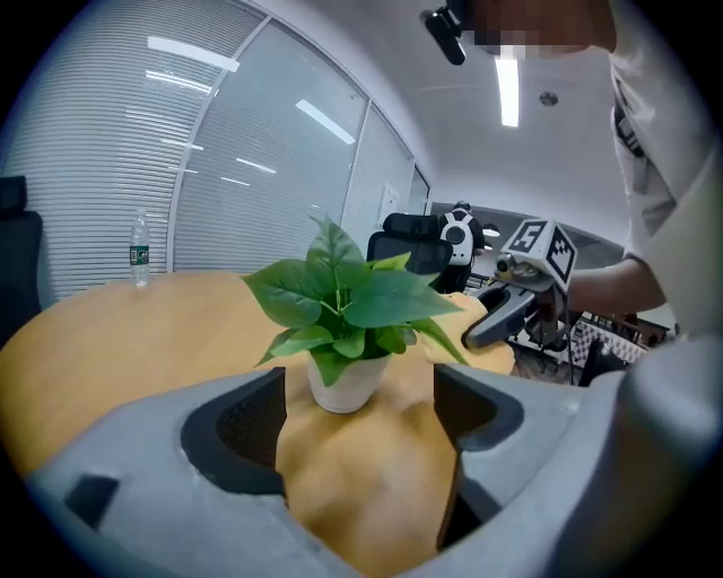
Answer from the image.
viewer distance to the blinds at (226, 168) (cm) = 61.0
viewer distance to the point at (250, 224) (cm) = 80.9
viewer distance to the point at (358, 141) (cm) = 121.9
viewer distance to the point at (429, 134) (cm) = 225.3
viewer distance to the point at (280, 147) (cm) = 78.0
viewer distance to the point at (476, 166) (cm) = 244.0
